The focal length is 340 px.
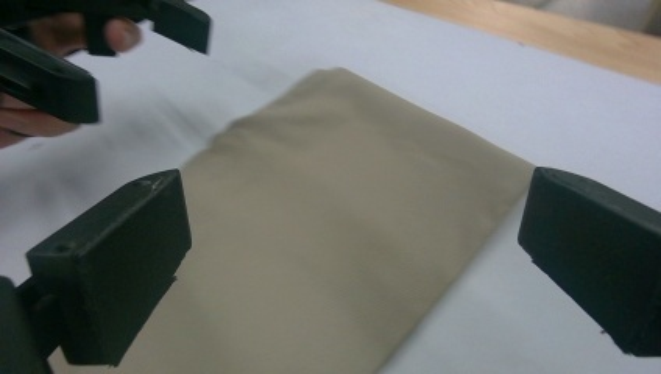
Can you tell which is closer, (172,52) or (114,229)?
(114,229)

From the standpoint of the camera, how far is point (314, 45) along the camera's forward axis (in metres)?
0.342

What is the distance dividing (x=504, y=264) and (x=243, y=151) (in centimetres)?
18.9

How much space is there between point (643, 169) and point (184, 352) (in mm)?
281

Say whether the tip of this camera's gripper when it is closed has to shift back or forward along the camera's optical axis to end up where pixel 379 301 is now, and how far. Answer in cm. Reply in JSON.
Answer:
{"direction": "forward", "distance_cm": 6.3}

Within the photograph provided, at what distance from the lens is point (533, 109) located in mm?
245

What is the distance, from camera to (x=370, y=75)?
29.7cm

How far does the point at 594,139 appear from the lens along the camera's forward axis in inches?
8.69

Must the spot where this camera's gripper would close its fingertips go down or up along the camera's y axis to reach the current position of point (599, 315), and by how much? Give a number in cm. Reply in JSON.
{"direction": "down", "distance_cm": 2.0}

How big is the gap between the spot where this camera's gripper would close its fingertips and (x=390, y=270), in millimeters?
86

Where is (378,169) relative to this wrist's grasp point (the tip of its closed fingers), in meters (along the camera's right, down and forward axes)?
(0.024, -0.018, 0.116)

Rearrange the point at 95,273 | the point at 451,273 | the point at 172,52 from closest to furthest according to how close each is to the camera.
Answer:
1. the point at 95,273
2. the point at 451,273
3. the point at 172,52

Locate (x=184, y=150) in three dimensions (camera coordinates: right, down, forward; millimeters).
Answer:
(-117, -29, 272)

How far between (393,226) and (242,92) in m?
0.195

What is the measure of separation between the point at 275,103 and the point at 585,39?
30.1 centimetres

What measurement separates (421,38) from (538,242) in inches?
11.43

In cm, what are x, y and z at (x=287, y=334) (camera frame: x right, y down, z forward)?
(-2.1, 7.5, 17.2)

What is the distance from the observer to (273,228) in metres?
0.211

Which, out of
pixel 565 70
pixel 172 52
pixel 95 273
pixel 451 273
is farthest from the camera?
pixel 172 52

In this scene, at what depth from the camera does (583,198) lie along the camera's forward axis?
7.3cm

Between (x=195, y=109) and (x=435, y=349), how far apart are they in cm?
26.7

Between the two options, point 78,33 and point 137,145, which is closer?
point 78,33

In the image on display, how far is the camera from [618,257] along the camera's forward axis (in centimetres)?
6.7

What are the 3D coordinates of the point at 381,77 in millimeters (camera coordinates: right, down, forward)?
(45, -95, 294)

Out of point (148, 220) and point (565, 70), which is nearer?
point (148, 220)

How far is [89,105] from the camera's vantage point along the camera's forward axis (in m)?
0.139

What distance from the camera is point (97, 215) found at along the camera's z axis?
0.212 feet
